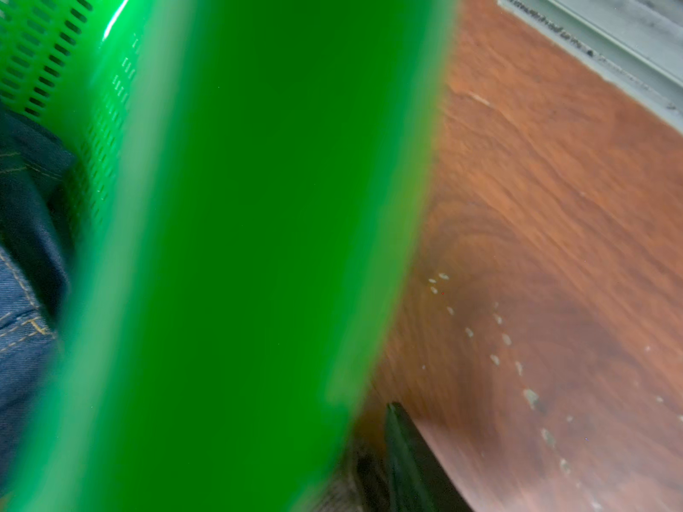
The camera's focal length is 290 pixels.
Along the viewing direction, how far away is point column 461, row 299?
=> Measured from the camera, point column 461, row 299 is 9.2 centimeters away.
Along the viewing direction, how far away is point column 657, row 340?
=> Measured from the camera, point column 657, row 340 is 7.4 centimeters away.
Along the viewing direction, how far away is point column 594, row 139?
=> Measured from the camera, point column 594, row 139 is 8.0 centimeters away.
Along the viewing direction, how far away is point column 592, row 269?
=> Measured from the camera, point column 592, row 269 is 8.0 centimeters away.
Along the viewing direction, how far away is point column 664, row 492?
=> Measured from the camera, point column 664, row 492 is 7.3 centimeters away.
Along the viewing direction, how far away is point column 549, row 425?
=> Measured from the camera, point column 549, row 425 is 8.2 centimeters away.
